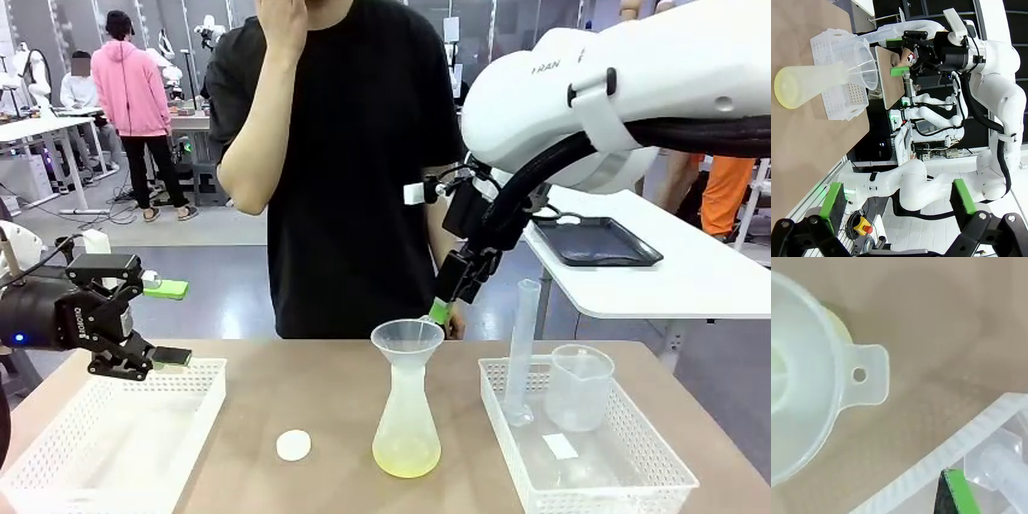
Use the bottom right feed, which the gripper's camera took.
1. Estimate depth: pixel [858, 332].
38.3 cm
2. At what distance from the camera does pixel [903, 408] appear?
39.4 cm
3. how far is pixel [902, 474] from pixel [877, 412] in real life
6.6 cm
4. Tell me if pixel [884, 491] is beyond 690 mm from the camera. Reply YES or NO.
NO
